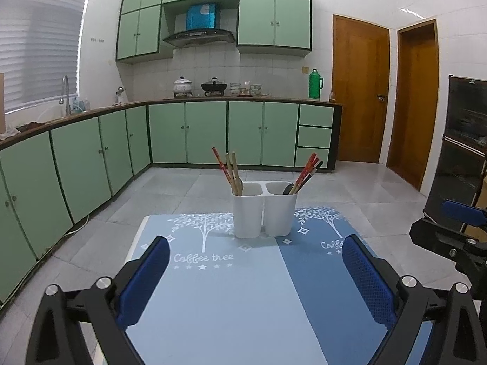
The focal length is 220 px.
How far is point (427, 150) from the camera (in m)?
1.886
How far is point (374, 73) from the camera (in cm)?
237.6
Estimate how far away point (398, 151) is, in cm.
259.3
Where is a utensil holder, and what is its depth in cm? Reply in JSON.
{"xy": [280, 206], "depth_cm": 48.3}
